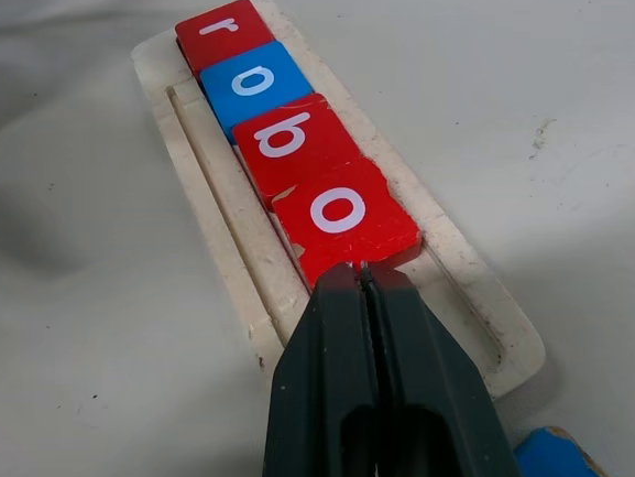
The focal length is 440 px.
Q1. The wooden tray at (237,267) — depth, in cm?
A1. 11.5

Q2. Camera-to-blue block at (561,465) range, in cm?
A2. 8.3

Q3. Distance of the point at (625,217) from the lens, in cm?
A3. 11.0

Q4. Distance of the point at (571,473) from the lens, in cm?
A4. 8.2

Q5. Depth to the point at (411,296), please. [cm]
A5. 7.9

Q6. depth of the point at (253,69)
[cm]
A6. 14.2

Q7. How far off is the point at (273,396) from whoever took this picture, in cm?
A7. 6.4

